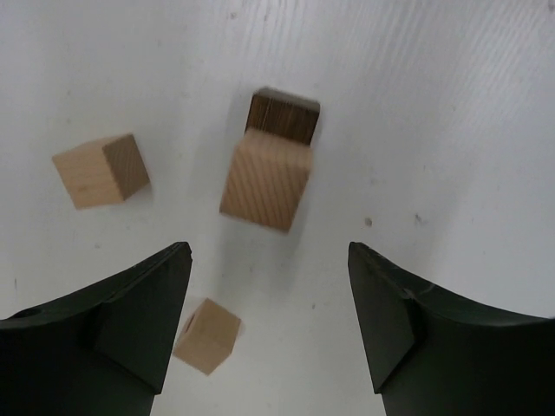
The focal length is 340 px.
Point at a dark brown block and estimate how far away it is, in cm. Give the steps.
Position in the image: (288, 116)
Edge pixels: (250, 107), (315, 123)
Apparent size = sqrt((315 - 250)^2 + (123 - 107)^2) = 67 px
Physical size ≈ 2.9 cm
Distance from the camera = focal length * physical size / apparent size = 340 * 2.9 / 67 = 14.7 cm
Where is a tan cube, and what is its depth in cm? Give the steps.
Position in the image: (102, 171)
Edge pixels: (65, 187), (140, 158)
Apparent size = sqrt((140 - 65)^2 + (187 - 158)^2) = 80 px
Physical size ≈ 4.0 cm
Distance from the camera = focal length * physical size / apparent size = 340 * 4.0 / 80 = 17.0 cm
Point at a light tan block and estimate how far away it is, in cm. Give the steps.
Position in the image: (270, 168)
Edge pixels: (230, 168), (303, 190)
Apparent size = sqrt((303 - 230)^2 + (190 - 168)^2) = 76 px
Physical size ≈ 2.8 cm
Distance from the camera = focal length * physical size / apparent size = 340 * 2.8 / 76 = 12.5 cm
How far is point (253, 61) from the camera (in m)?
0.163
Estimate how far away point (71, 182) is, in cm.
16.9
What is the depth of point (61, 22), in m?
0.165
